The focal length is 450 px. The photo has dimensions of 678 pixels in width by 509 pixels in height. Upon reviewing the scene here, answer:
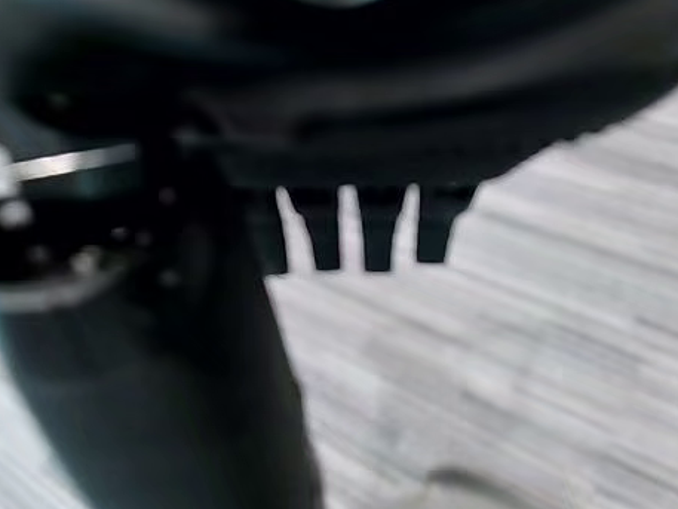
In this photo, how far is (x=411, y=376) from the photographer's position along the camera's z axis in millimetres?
615

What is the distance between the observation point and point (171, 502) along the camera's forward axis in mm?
81

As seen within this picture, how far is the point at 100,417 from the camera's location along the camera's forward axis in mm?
70

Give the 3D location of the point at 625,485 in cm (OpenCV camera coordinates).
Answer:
(33.5, 27.1, 49.1)

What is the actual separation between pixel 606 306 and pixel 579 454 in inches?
7.63

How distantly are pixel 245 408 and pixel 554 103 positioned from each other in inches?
2.69

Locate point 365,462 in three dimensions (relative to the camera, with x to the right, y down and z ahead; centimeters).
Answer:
(3.6, 27.9, 58.9)

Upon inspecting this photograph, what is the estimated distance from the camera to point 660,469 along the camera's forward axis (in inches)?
19.19

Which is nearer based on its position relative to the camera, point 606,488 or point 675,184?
point 606,488

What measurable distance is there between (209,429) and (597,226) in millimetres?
668

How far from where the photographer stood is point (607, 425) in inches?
20.45

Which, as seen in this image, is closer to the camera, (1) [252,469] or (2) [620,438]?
(1) [252,469]

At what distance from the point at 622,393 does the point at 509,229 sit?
0.864 feet

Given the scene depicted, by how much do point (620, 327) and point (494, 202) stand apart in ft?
0.81

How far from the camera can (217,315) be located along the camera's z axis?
7.2 centimetres

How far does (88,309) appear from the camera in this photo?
0.07 m

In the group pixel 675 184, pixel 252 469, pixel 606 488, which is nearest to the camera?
pixel 252 469

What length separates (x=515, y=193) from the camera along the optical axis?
0.67 metres

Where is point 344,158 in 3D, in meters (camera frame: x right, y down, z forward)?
(0.001, -0.015, 0.072)

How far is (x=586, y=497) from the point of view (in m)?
0.50

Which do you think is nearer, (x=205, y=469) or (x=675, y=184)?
(x=205, y=469)

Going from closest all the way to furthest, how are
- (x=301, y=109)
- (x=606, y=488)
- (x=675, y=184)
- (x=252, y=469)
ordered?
(x=301, y=109), (x=252, y=469), (x=606, y=488), (x=675, y=184)

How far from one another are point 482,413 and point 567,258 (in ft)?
0.81
